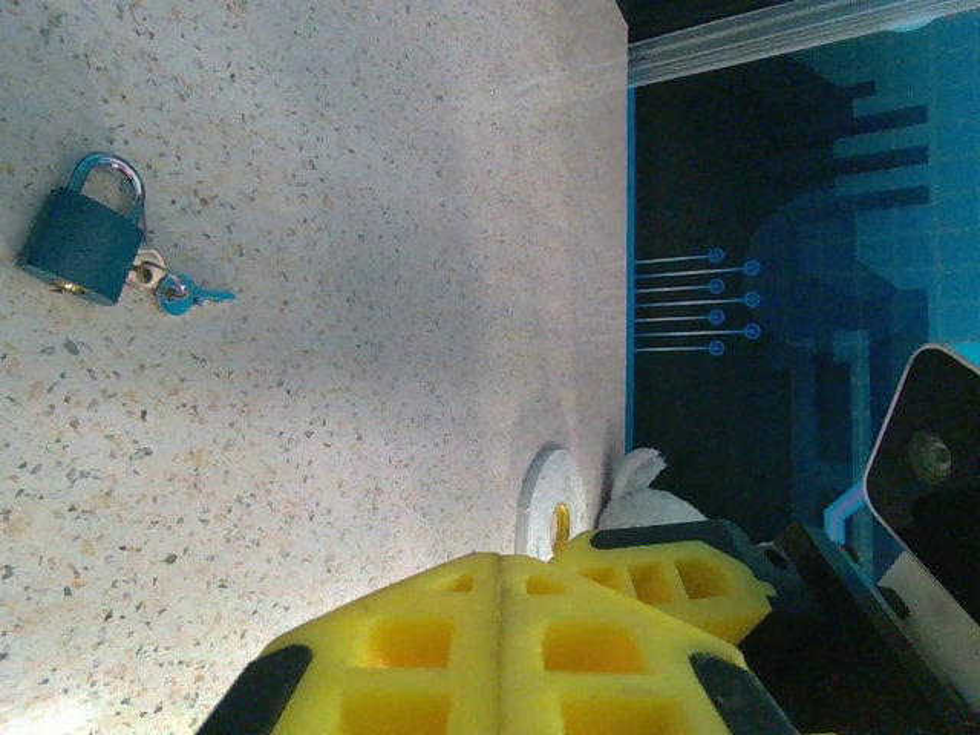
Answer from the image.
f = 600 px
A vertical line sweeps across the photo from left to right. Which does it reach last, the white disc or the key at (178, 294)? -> the white disc
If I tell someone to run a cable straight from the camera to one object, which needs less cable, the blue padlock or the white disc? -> the blue padlock
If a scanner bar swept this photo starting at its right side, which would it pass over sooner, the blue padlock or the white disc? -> the white disc
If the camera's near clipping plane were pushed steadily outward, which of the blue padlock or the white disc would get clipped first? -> the blue padlock
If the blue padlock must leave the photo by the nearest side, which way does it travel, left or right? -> left
